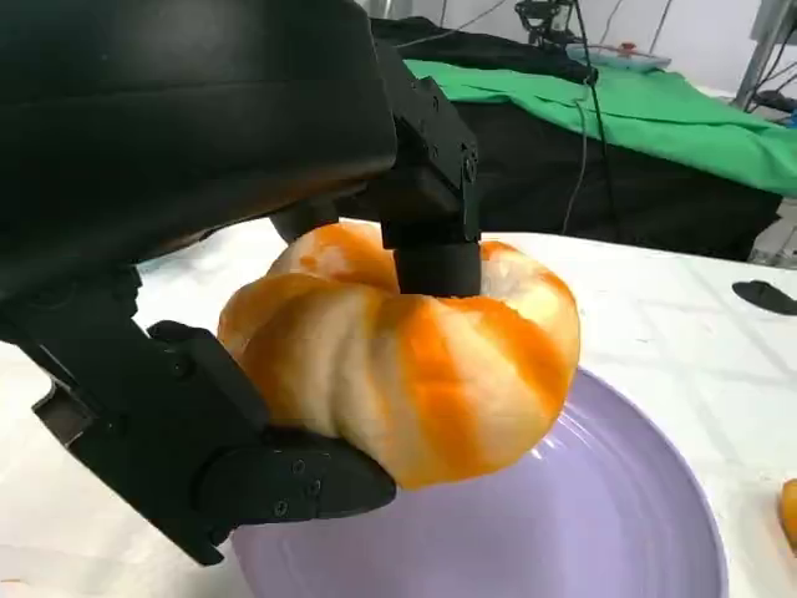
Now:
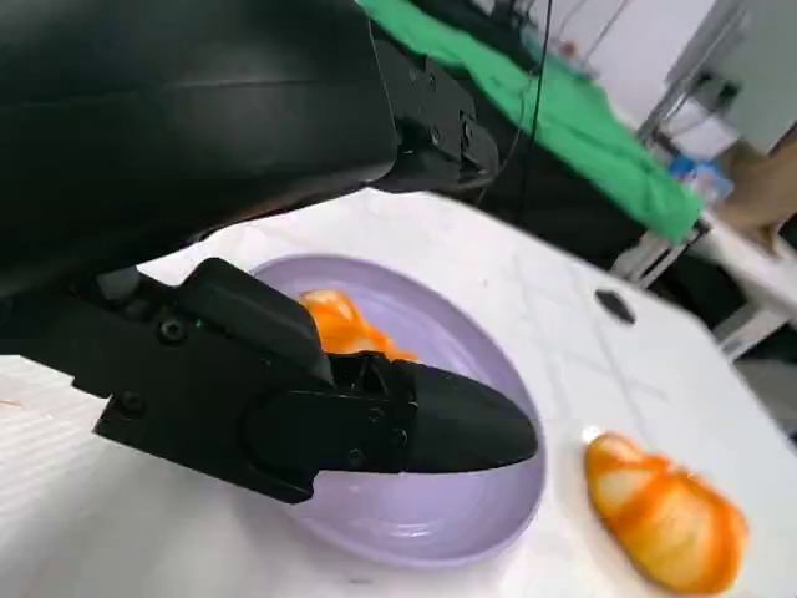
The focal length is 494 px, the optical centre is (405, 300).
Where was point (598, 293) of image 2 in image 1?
[737, 288]
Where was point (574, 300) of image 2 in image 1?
[708, 305]
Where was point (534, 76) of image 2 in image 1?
[588, 84]
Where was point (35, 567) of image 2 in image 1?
out of view
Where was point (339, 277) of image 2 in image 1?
hidden
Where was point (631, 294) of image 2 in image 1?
[785, 278]
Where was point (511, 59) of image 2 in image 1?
[561, 76]
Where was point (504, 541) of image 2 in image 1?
out of view
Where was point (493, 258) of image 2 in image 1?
[589, 281]
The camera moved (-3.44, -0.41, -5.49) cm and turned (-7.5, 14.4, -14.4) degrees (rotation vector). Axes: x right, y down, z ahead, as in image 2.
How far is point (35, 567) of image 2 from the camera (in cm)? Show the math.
Match in image 1: out of view, so can't triangulate
Estimated depth ≈ 16.0 cm
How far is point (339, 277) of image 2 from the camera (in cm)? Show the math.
Match in image 1: hidden, so can't triangulate
Estimated depth ≈ 32.5 cm
